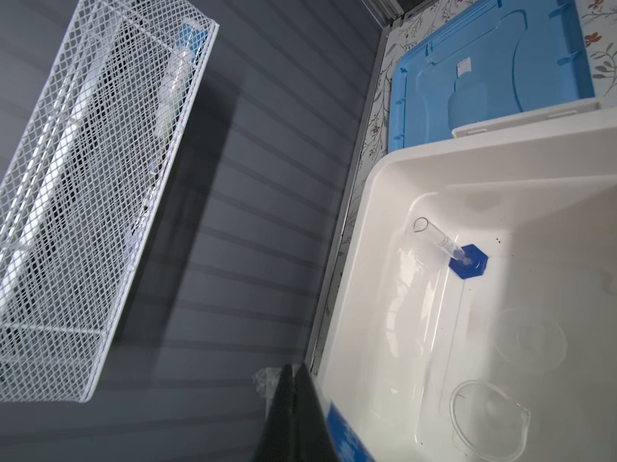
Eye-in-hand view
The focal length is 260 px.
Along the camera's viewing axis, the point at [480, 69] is 410 mm out.
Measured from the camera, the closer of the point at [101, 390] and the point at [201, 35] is the point at [201, 35].
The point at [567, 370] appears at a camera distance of 262 mm.
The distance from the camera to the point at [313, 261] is 555 mm.
